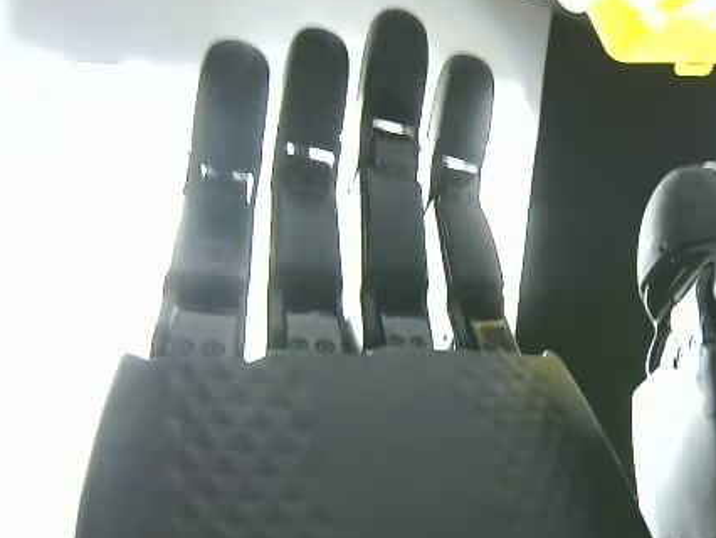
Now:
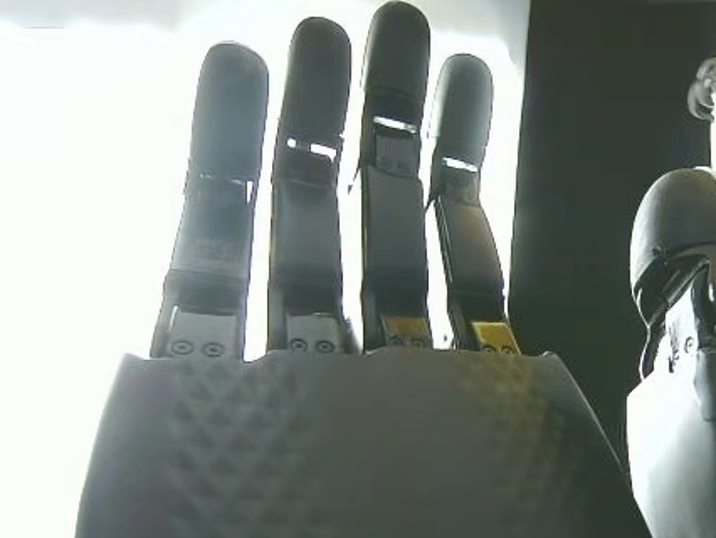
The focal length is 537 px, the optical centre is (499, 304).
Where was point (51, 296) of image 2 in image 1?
[73, 308]
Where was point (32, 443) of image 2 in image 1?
[46, 451]
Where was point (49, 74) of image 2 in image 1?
[84, 96]
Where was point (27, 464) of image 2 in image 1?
[40, 473]
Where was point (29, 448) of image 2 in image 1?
[43, 456]
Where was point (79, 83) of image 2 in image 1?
[112, 105]
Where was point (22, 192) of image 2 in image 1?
[52, 207]
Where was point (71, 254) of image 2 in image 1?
[95, 268]
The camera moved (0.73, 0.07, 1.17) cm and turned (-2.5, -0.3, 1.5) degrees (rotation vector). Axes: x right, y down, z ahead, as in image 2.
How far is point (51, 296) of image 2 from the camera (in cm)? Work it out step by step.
Match in image 1: (73, 308)
Lens distortion: too large to triangulate
Depth by eye ≈ 31.0 cm
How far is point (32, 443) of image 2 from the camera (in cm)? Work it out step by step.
Match in image 1: (46, 451)
Lens distortion: too large to triangulate
Depth by eye ≈ 31.3 cm
